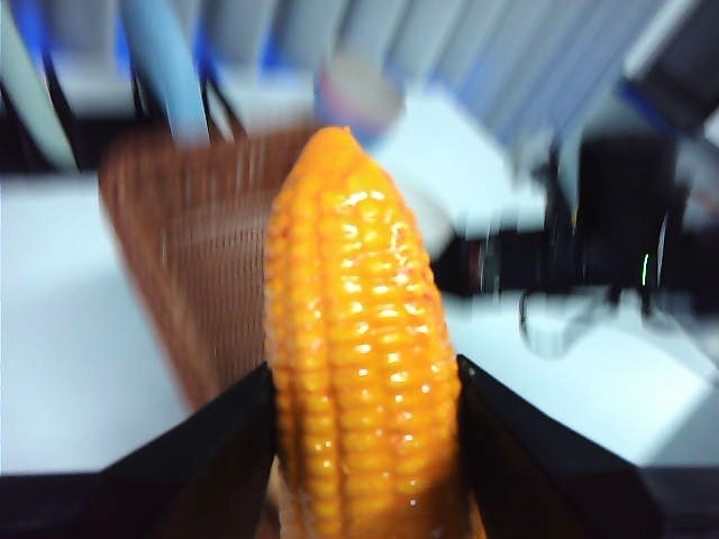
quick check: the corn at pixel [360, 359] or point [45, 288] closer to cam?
the corn at pixel [360, 359]
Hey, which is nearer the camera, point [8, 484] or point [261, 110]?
point [8, 484]
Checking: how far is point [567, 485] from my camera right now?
7.3 centimeters
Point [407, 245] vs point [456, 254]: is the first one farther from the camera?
no
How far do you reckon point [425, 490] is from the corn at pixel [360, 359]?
2.8 centimeters
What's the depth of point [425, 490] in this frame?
10.1 centimeters
